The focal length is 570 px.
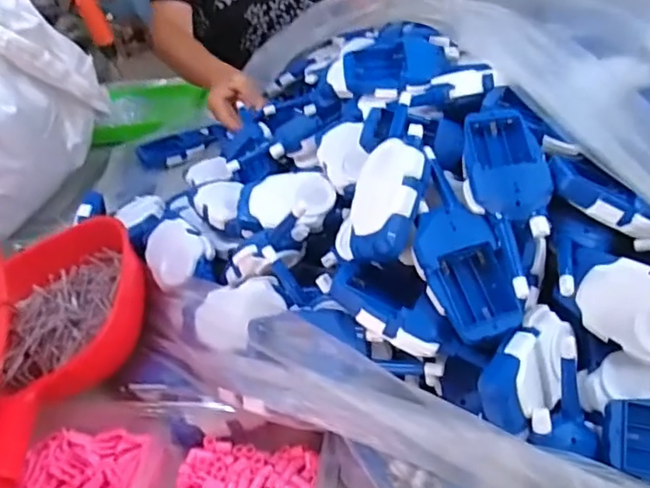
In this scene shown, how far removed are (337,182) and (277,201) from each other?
0.067m

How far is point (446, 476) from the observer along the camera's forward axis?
0.406m

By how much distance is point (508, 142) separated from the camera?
1.575ft

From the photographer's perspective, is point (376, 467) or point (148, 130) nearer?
point (376, 467)

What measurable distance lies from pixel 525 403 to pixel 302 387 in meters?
0.175

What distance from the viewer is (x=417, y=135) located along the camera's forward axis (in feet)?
1.599

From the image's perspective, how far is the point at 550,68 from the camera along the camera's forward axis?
0.510m

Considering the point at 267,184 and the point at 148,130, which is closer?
the point at 267,184

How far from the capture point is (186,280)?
1.965ft

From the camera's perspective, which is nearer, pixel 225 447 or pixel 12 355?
pixel 225 447

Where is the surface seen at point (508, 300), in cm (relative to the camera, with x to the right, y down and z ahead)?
(14.0, 4.3, 42.4)

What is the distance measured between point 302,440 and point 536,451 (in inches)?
8.86

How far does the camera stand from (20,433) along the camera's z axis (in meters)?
0.516

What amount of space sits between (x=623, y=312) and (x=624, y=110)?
185mm

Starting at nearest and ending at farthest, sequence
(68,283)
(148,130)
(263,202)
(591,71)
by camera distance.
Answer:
(591,71) < (263,202) < (68,283) < (148,130)

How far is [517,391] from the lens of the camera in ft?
1.273

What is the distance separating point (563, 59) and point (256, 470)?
469 mm

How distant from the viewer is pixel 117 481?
1.706ft

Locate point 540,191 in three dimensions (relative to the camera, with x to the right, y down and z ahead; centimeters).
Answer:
(16.9, -4.1, 43.4)

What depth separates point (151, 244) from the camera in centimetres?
64.5

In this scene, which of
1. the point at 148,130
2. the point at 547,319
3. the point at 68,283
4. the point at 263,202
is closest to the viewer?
the point at 547,319

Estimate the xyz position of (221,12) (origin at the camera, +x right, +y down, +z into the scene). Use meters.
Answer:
(-0.202, -0.456, 1.153)

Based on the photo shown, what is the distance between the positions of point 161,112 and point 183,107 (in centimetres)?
4.2
